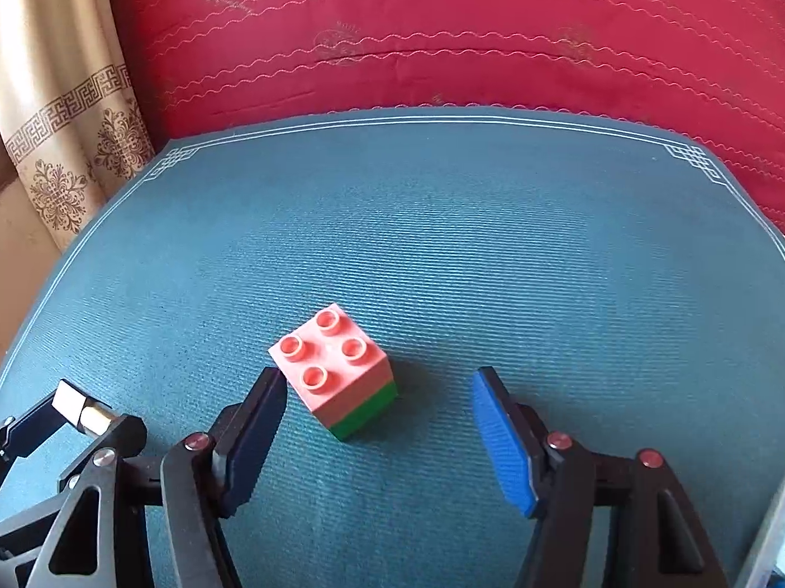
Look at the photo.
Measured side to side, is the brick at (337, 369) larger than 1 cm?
Yes.
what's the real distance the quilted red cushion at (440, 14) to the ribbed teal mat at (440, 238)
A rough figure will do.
33 cm.
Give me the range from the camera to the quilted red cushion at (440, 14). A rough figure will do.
33 cm.
